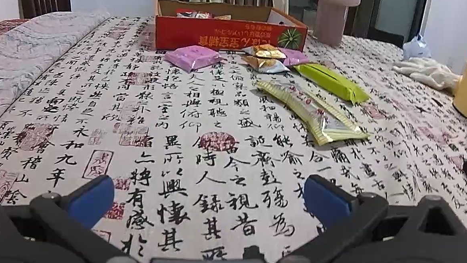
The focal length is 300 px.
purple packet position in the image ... (193, 57)
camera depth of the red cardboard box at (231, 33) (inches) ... 23
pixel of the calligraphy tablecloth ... (175, 119)
